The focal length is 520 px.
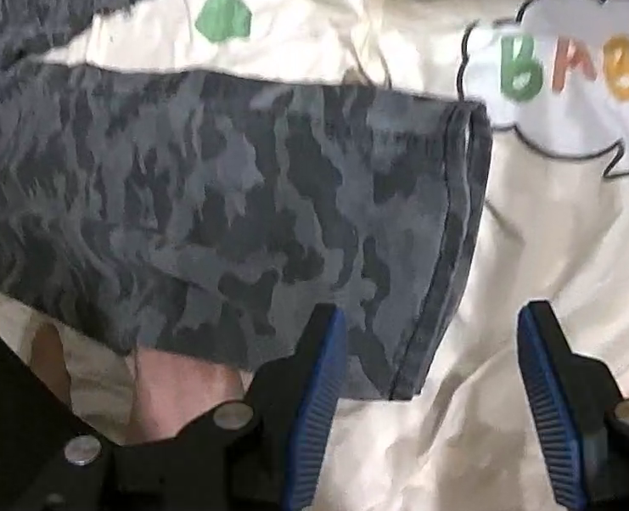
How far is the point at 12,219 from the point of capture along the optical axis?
0.560m

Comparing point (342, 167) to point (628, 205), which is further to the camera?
point (342, 167)

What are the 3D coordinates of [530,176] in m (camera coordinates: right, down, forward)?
(0.131, -0.046, 0.295)

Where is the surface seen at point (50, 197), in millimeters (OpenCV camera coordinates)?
(-292, -51, 519)

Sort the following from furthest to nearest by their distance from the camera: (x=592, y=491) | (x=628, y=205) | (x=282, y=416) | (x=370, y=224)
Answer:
(x=370, y=224) > (x=628, y=205) > (x=282, y=416) > (x=592, y=491)

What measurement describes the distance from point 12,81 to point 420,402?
2.096 ft

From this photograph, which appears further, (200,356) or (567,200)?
(200,356)

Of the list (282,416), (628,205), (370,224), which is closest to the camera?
(282,416)

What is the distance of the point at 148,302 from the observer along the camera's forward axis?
1.397 feet

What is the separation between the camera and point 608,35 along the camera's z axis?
0.889ft

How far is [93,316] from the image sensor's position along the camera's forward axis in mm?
465

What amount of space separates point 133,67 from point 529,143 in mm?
390

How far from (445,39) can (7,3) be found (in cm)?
71.0

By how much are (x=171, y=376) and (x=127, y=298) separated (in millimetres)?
87

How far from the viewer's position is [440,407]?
312 millimetres

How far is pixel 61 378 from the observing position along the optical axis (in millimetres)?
504

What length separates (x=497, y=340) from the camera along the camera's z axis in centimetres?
29.9

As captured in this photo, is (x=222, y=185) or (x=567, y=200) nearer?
(x=567, y=200)

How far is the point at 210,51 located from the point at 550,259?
1.083ft

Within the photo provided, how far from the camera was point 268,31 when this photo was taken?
40.1 cm

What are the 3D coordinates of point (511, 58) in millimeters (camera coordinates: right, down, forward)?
(125, -126, 303)

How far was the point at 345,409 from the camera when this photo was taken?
1.116 feet

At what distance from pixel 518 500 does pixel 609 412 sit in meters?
0.256
